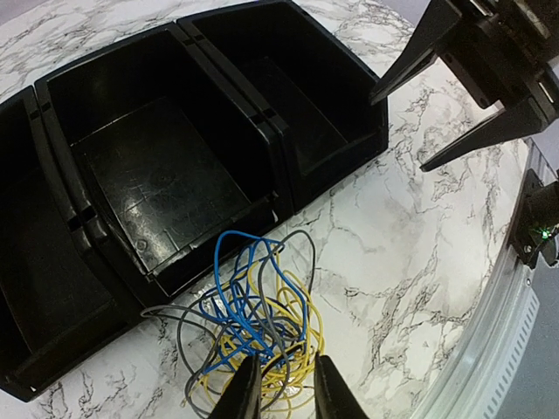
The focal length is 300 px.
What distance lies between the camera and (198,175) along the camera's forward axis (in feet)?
0.76

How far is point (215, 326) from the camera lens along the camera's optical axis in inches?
7.87

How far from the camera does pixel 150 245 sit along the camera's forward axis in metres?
0.20

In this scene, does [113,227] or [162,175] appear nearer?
[113,227]

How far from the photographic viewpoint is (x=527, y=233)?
1.075 feet

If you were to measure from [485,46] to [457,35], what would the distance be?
3.3 cm

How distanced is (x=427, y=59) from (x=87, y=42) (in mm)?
357

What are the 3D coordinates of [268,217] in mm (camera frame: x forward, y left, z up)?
(200, 11, -2)

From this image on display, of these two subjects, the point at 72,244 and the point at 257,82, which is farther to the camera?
the point at 257,82

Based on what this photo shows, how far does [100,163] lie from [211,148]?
0.10 meters

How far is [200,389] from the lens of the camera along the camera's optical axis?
180 millimetres

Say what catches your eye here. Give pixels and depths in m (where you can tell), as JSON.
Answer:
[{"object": "tray", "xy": [262, 122], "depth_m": 0.174}, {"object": "cables", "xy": [253, 314]}]

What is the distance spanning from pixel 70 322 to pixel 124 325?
6.4 cm

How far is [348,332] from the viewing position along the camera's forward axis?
0.22 m

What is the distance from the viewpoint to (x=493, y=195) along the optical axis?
1.106ft

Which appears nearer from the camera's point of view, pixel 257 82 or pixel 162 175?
pixel 162 175

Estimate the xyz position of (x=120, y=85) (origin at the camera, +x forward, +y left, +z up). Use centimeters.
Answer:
(20.1, 13.6, 10.7)

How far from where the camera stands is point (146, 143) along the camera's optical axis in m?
0.23
